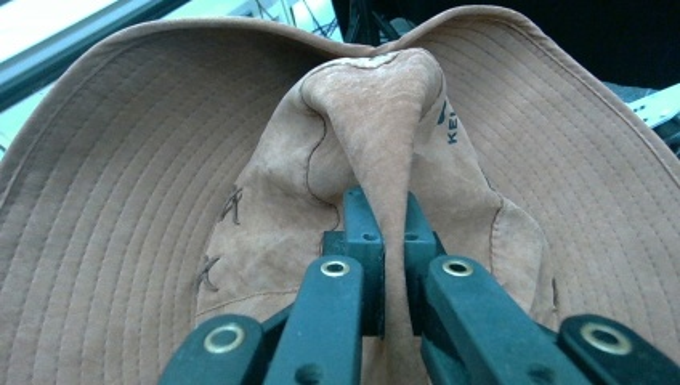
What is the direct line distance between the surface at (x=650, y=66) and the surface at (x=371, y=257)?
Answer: 153.1cm
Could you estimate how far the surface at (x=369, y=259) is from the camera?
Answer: 8.4cm
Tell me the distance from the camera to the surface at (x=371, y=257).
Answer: 8.4cm
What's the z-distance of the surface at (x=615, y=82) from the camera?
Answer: 128.3cm
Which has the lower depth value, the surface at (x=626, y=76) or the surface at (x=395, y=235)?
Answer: the surface at (x=395, y=235)
